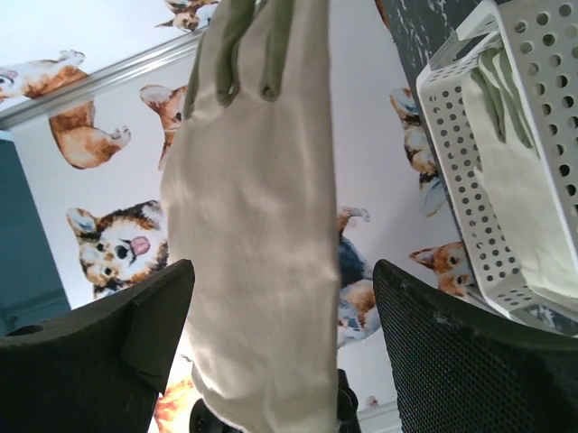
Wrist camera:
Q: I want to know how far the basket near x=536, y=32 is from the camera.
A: 0.24 m.
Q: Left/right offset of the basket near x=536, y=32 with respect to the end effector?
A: Right: 0.17 m.
